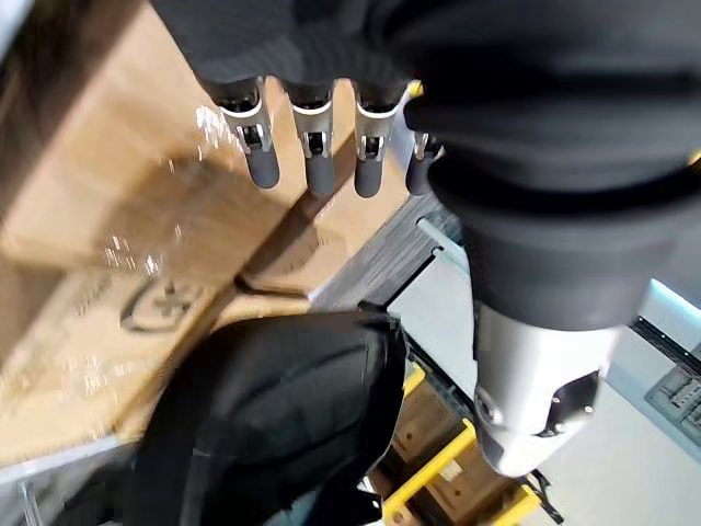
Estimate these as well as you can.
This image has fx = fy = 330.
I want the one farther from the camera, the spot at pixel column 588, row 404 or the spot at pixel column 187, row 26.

the spot at pixel column 588, row 404

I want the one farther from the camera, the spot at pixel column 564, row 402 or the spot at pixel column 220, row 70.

the spot at pixel column 564, row 402

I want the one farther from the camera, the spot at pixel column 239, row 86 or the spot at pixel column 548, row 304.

the spot at pixel column 239, row 86

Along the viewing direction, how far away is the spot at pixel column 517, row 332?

about 3.3 inches

